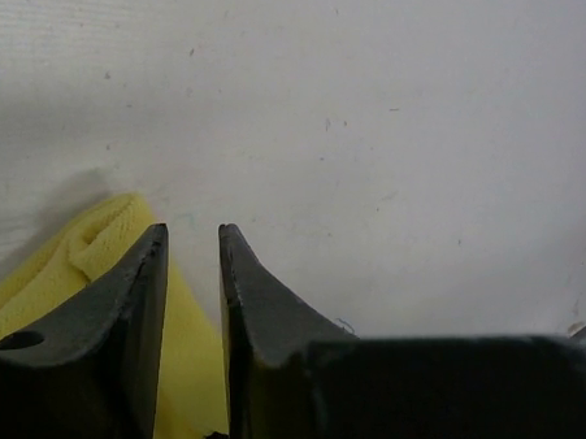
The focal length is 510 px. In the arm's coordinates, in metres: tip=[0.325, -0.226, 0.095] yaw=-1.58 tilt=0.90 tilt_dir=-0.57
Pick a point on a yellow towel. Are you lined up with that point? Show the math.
Yellow towel: pixel (98, 238)
Spot straight below the gripper: (91, 182)
Error right in the picture ~ -0.005 m
Error up in the picture ~ -0.019 m
Picture right, in the arm's axes = (cos(yaw), sin(yaw)) = (cos(-1.58), sin(-1.58)) = (-0.009, -1.000)
Picture up, in the arm's axes = (-sin(yaw), cos(yaw)) = (1.000, -0.009)
Move = error right * picture right + error up * picture up = -0.005 * (-0.009, -1.000) + (-0.019) * (1.000, -0.009) = (-0.019, 0.005) m
Target = tip + move = (0.325, -0.226) + (-0.019, 0.005) = (0.306, -0.221) m
Distance to move = sqrt((-0.019)**2 + 0.005**2) = 0.01965 m
Lined up (within 0.02 m)? 0.01965 < 0.02, so yes
